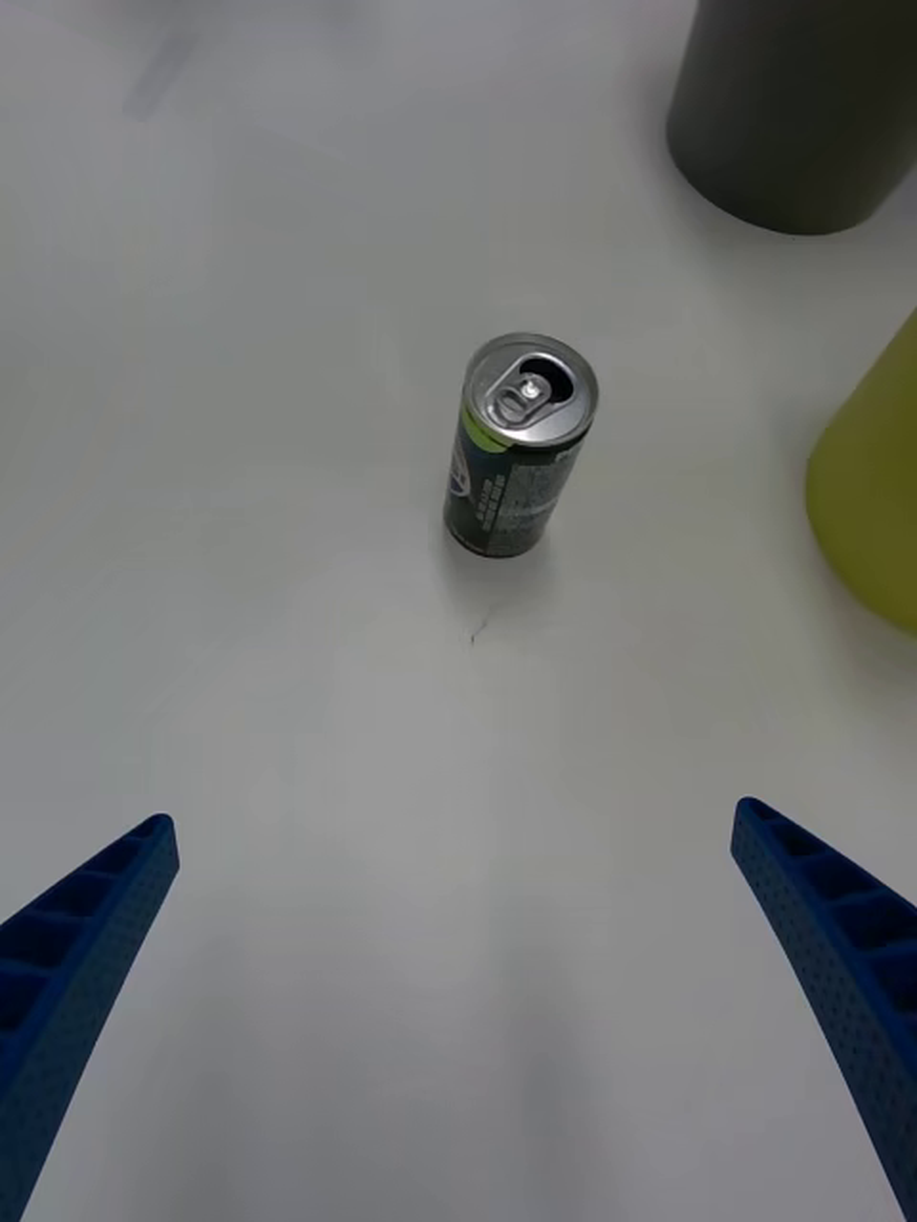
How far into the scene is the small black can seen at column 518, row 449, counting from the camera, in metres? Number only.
0.282
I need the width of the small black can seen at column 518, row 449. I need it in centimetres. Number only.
4.7
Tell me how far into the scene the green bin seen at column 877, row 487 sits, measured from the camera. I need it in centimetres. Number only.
33.9
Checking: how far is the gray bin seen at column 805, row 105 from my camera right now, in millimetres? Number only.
401
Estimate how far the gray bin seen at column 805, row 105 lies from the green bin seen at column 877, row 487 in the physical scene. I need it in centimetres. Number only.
22.6
